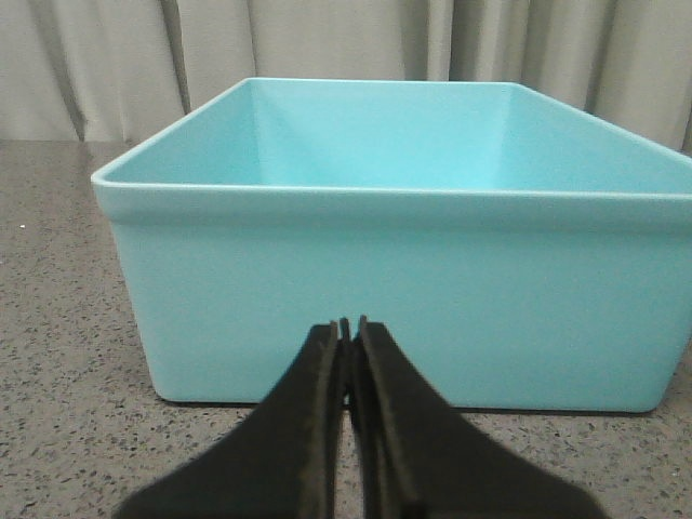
Nearer to camera: the spot at pixel (x=453, y=182), or the spot at pixel (x=88, y=276)? -> the spot at pixel (x=88, y=276)
For this image, is the spot at pixel (x=95, y=134) less than 2 meters away from the camera? Yes or no? -> yes
Identify whichever of the spot at pixel (x=233, y=448) and the spot at pixel (x=458, y=231) lies farther from the camera. -> the spot at pixel (x=458, y=231)
How far into the scene is the spot at pixel (x=438, y=461), counting from the camera? Measure in m. -> 0.066 meters
What is the Euclidean distance between the spot at pixel (x=233, y=448) and the spot at pixel (x=458, y=231)? Measure in m. -> 0.132 meters
Where along the depth axis is the spot at pixel (x=191, y=264), counting from the camera? Measure in m. -> 0.196 meters
